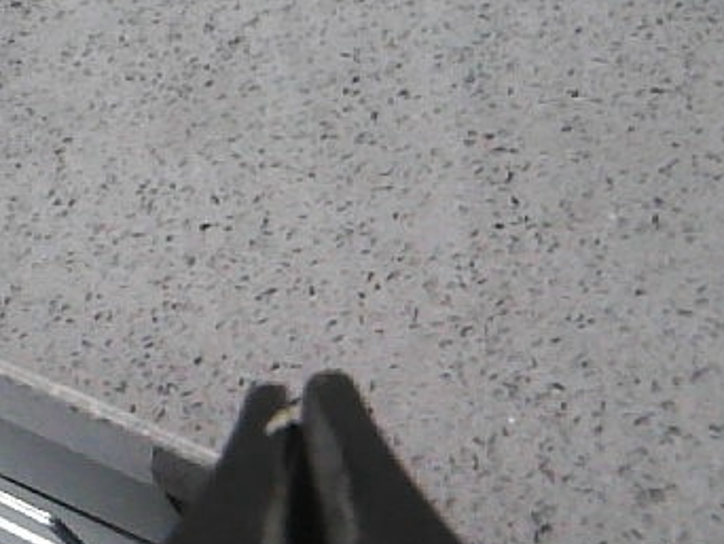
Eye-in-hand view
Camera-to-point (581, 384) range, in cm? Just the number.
23
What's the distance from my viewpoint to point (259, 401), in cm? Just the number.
11
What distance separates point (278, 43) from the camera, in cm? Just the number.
30
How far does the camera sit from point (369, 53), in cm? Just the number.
30
